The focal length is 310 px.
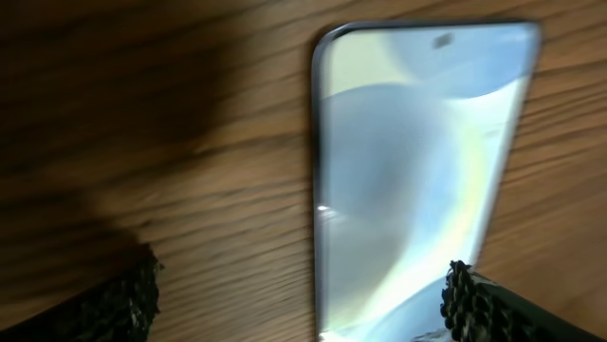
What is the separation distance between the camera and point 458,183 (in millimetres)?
121

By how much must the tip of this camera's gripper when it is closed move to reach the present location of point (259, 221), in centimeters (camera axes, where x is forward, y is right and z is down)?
(0.8, -1.4, -1.7)

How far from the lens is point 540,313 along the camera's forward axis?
0.065 metres

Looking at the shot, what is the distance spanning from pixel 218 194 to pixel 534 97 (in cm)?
12.5

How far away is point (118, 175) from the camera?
0.081 m

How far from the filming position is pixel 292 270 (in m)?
0.117

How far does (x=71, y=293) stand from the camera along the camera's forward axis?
91 millimetres

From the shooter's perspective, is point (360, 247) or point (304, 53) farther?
point (360, 247)

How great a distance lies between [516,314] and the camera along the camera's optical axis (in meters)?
0.066

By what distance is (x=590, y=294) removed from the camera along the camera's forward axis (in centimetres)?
22.6

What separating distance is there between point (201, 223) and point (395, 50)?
78mm

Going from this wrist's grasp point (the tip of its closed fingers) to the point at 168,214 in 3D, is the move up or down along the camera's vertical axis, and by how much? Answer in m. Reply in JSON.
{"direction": "up", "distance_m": 0.021}

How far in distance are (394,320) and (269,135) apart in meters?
0.110

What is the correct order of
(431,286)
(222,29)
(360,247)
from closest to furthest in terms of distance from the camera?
1. (222,29)
2. (360,247)
3. (431,286)

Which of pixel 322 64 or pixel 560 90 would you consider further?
pixel 560 90

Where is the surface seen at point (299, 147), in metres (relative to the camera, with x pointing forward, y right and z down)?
(0.096, -0.002, -0.007)

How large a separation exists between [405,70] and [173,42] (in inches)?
2.54

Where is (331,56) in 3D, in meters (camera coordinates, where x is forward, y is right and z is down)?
(0.083, 0.007, -0.031)

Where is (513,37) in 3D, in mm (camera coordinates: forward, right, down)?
(101, 70, -44)

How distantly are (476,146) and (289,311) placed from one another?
0.098 m

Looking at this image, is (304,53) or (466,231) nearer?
(304,53)

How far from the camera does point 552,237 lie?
0.172 metres

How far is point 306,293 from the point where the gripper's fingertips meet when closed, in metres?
0.033

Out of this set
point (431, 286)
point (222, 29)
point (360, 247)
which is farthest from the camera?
point (431, 286)

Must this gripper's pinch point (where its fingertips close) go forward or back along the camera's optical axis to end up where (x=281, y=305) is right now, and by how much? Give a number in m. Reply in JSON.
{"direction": "forward", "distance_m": 0.027}

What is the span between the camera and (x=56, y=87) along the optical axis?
69 mm

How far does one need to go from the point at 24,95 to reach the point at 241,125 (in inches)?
1.91
